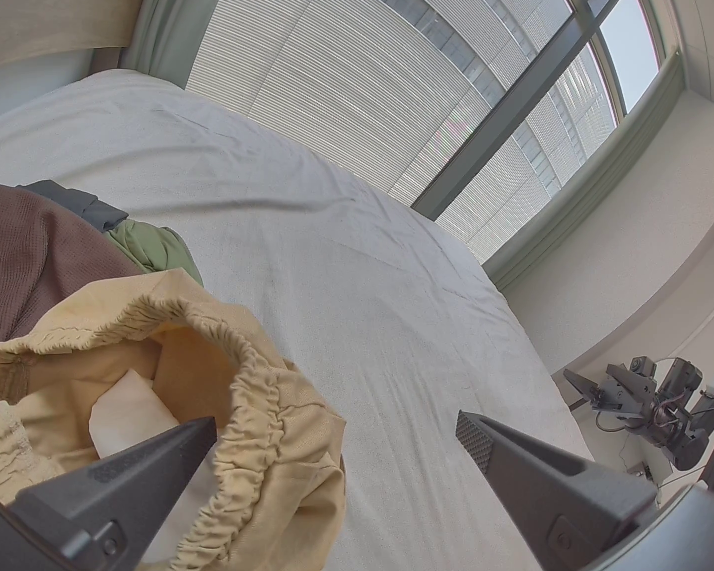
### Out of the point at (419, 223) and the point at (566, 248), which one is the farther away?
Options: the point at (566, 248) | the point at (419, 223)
the point at (566, 248)

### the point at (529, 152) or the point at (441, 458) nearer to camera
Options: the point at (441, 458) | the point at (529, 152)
the point at (441, 458)

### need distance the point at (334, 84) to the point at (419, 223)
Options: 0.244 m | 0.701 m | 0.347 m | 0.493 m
0.701 m

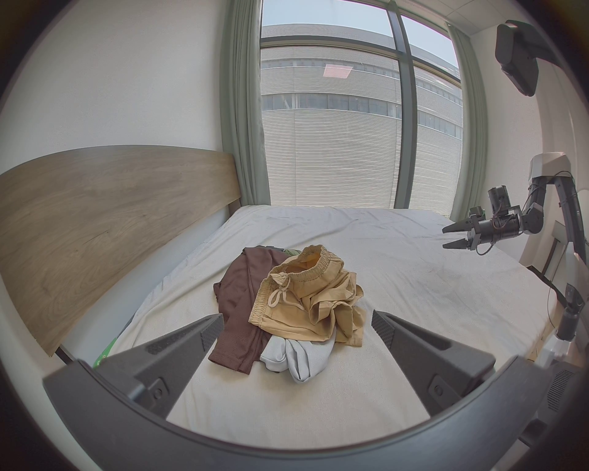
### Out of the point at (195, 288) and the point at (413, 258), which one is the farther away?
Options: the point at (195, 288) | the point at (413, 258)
the point at (413, 258)

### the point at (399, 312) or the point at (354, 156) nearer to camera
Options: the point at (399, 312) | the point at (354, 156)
the point at (399, 312)

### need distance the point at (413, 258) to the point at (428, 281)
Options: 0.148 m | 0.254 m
0.148 m

